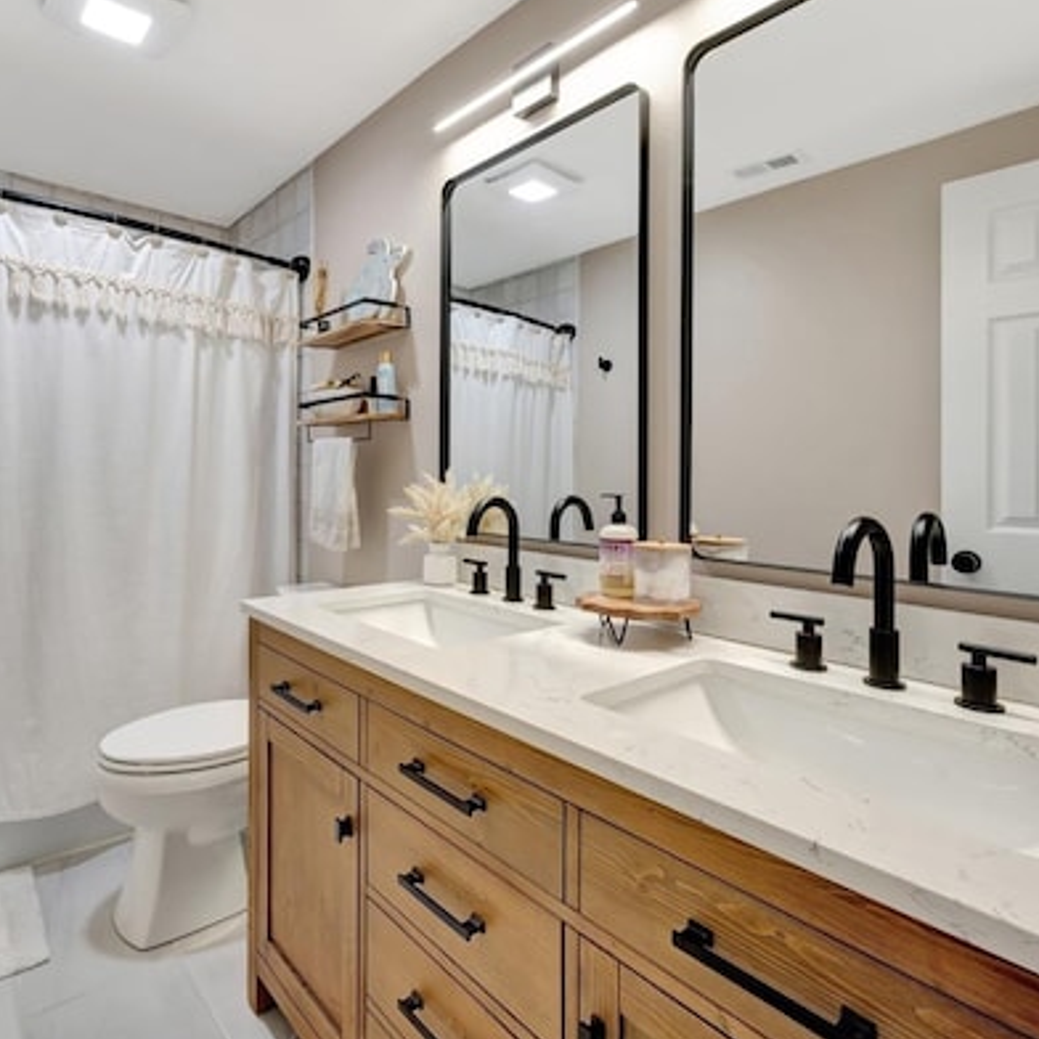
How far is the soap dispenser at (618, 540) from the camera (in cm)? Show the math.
Opposite edges: (618, 494), (618, 599)
Real span ≈ 19.8 cm
Span in the image = 599 - 494 = 105 px
Focal length ≈ 690 px
Distance from the camera = focal length × real span / span in the image = 690 × 19.8 / 105 = 130.1 cm
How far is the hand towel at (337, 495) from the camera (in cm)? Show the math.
Opposite edges: (334, 436), (333, 553)
Real span ≈ 37.3 cm
Span in the image = √((334 - 333)² + (553 - 436)²) = 117 px
Distance from the camera = focal length × real span / span in the image = 690 × 37.3 / 117 = 220.0 cm
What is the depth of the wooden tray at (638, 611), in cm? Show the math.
Opposite edges: (576, 605), (699, 611)
Real span ≈ 21.4 cm
Span in the image = √((699 - 576)² + (611 - 605)²) = 123 px
Distance from the camera = focal length × real span / span in the image = 690 × 21.4 / 123 = 120.0 cm
